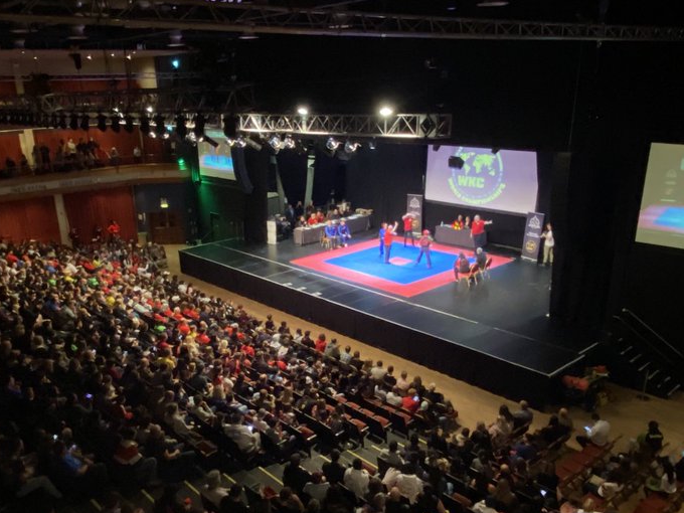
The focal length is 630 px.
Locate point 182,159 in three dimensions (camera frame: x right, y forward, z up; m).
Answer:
(-6.40, 25.19, 3.82)

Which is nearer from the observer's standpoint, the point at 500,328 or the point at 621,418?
the point at 621,418

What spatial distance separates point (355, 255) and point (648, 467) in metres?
12.4

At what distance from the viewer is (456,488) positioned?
8.32 metres

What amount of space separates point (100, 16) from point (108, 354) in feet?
17.1

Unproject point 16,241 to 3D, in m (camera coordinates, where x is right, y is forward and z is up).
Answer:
(-12.14, 22.75, 0.53)

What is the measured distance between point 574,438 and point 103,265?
1314 cm

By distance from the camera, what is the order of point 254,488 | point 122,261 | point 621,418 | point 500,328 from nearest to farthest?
point 254,488 → point 621,418 → point 500,328 → point 122,261

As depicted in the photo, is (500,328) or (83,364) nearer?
(83,364)

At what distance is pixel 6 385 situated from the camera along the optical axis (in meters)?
8.09

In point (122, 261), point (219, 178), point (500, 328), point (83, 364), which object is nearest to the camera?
point (83, 364)

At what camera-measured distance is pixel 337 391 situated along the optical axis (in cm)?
1135

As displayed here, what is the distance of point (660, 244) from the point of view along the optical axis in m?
13.3

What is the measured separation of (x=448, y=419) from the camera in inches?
408

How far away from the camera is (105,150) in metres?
25.4

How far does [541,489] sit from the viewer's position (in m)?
8.23

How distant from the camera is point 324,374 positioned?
463 inches

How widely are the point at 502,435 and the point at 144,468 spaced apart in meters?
5.81

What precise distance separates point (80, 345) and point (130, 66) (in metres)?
17.0

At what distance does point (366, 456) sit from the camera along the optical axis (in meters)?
9.70

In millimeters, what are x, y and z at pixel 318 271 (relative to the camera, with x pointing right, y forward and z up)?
(-740, 18857, -475)

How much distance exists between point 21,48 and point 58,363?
1474 cm

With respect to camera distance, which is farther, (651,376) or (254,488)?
(651,376)
